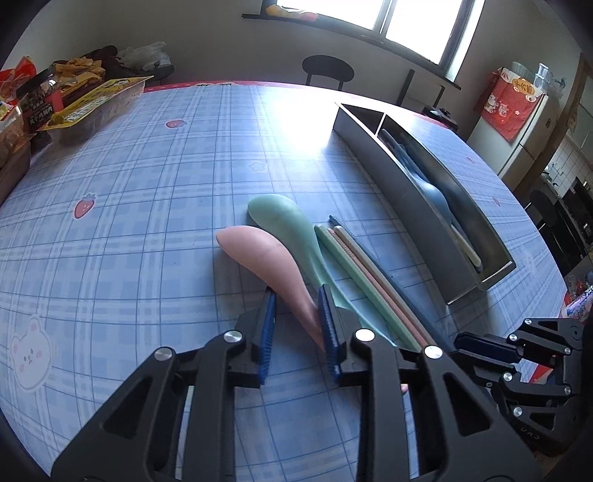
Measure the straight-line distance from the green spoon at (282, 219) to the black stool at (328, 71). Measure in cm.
104.4
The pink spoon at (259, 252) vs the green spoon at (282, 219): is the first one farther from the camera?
nope
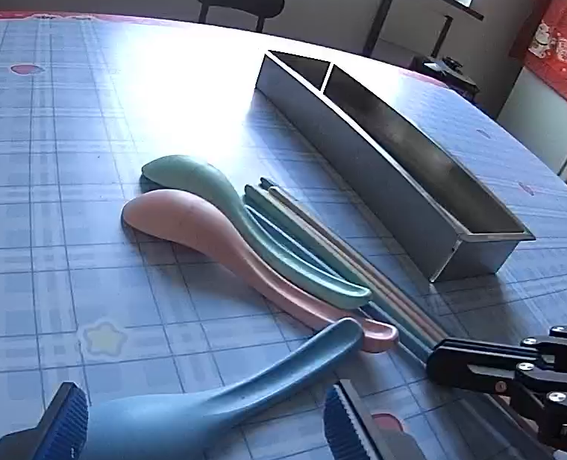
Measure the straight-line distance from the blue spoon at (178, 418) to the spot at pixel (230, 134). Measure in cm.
24.2
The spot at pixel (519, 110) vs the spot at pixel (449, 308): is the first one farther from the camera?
yep
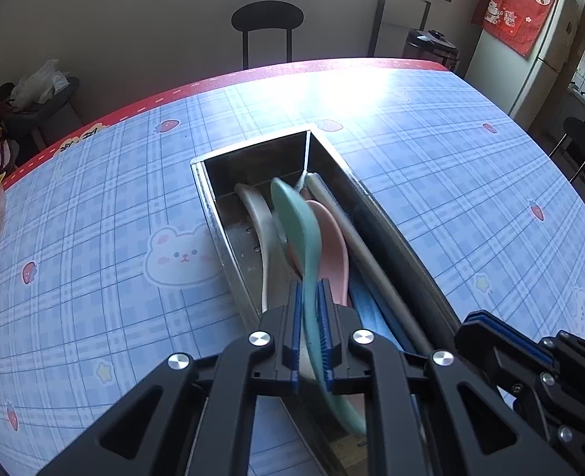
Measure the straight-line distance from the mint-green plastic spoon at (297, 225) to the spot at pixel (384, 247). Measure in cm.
5.7
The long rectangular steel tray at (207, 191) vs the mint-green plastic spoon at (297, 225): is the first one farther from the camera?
yep
